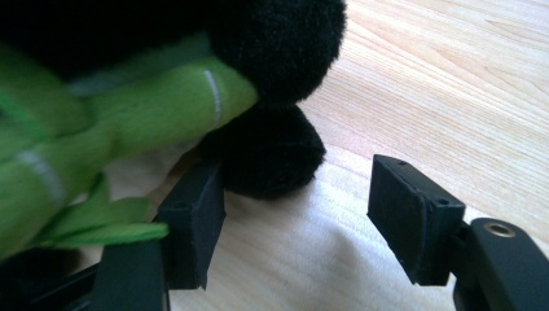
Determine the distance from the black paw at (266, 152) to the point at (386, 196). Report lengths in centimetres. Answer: 5.1cm.
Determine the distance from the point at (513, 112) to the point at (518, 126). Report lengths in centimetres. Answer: 1.0cm.
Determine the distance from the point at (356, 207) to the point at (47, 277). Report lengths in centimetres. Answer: 12.0cm.
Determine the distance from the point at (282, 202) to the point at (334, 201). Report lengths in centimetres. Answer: 2.4cm.
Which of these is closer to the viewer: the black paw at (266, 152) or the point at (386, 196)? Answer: The point at (386, 196).
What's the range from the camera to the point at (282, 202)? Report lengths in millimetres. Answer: 128mm.
